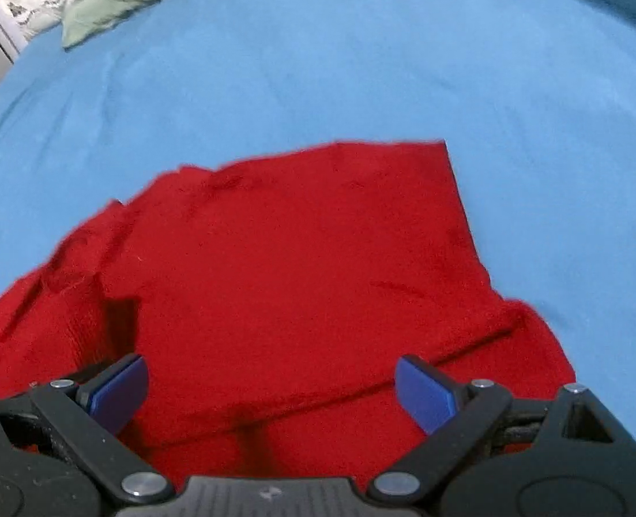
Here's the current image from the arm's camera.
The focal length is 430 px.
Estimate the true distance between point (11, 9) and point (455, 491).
1634 millimeters.
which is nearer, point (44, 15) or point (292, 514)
Point (292, 514).
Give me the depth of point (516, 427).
87 millimeters.
